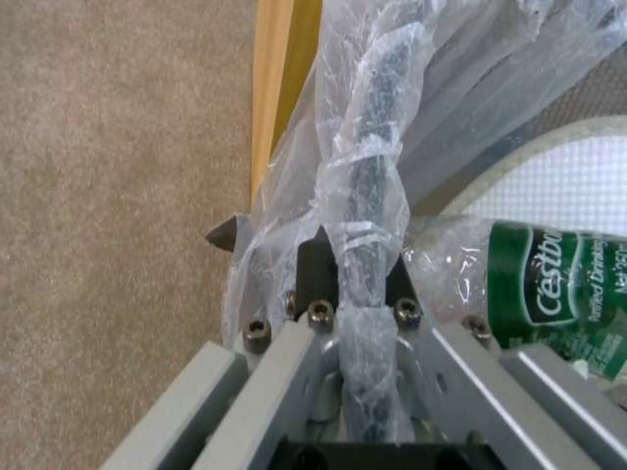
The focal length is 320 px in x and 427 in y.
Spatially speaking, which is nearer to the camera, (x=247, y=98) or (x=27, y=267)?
(x=27, y=267)

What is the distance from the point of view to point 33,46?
18.62 inches

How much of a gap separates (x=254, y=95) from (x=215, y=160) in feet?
0.344

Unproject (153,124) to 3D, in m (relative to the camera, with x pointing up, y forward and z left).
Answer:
(0.126, 0.471, 0.236)

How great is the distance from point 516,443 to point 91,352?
38.8 centimetres

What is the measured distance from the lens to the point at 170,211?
0.423m

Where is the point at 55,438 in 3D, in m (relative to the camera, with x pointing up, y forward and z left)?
(-0.141, 0.297, 0.242)

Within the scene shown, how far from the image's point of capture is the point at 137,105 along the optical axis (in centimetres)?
47.8

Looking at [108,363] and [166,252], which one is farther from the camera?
[166,252]

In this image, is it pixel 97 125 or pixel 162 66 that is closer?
pixel 97 125

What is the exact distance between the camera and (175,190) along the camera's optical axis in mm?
437

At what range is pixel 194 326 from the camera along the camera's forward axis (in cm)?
37.2

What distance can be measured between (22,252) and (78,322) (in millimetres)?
91

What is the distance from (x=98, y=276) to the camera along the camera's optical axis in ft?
1.192

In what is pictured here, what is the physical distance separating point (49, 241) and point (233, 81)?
0.326m

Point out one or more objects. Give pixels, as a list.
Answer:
- green-labelled bottle (556,288)

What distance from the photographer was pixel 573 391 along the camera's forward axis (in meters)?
0.070

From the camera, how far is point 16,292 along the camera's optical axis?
33.5 cm
